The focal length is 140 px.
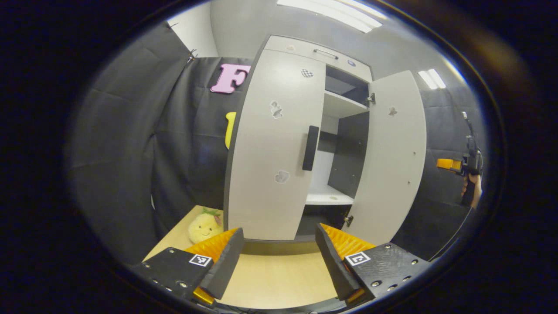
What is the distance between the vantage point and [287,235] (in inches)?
18.48

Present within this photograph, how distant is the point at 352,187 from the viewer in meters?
0.525

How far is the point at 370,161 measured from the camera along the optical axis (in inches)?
16.91

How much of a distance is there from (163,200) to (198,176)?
0.385m

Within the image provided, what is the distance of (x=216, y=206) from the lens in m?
0.863

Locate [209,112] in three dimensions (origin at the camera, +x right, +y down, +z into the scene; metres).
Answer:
(-0.441, -0.341, 0.774)

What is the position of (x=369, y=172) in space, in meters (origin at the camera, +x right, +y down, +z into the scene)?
(0.338, 0.054, 0.430)

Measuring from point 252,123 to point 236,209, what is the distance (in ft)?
1.014

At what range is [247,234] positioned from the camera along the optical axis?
1.433ft

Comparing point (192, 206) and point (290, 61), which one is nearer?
point (290, 61)

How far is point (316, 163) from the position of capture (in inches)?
27.19

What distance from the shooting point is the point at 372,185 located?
1.312 feet

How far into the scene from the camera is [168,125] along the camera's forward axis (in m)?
0.683

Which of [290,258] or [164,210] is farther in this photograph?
[164,210]

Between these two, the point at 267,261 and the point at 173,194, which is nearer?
the point at 267,261

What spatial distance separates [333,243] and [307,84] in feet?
1.577

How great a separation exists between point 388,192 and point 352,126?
1.230 ft

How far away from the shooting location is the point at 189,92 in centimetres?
71.3

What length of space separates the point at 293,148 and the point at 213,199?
0.748m

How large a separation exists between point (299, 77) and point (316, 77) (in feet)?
0.220

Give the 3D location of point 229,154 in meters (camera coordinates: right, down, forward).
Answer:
(-0.140, -0.015, 0.392)
